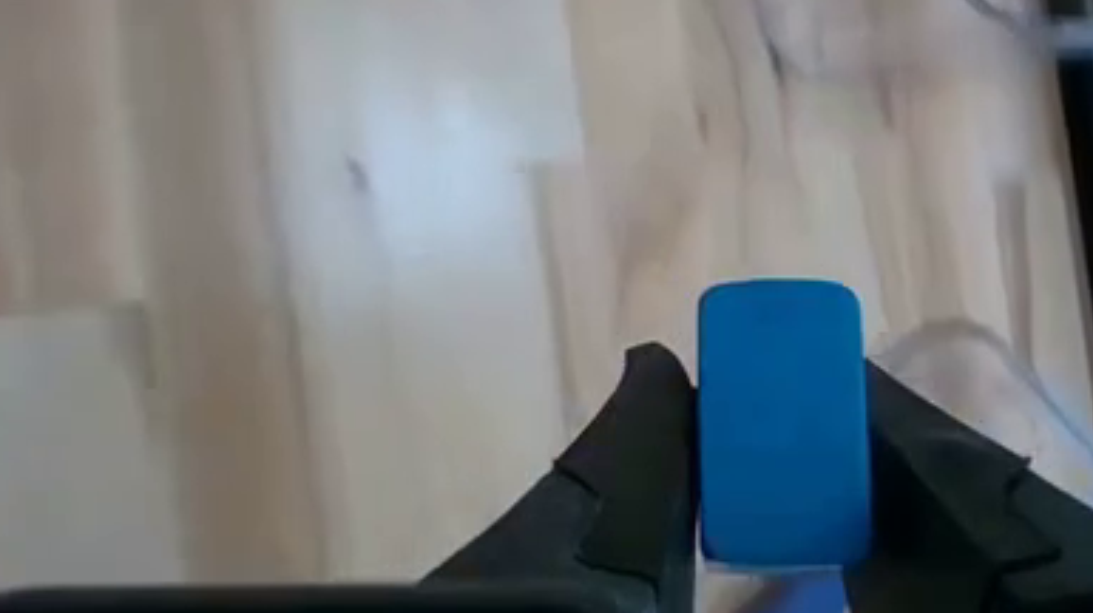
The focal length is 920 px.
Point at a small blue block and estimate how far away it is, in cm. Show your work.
Pixel: (784, 404)
Edges: (784, 282), (784, 569)
Span in the image = 569 - 282 = 287 px
Real span ≈ 2.6 cm
Distance from the camera = focal length × real span / span in the image = 920 × 2.6 / 287 = 8.3 cm
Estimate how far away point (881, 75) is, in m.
0.365
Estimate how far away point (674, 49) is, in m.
0.325
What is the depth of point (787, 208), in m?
0.341
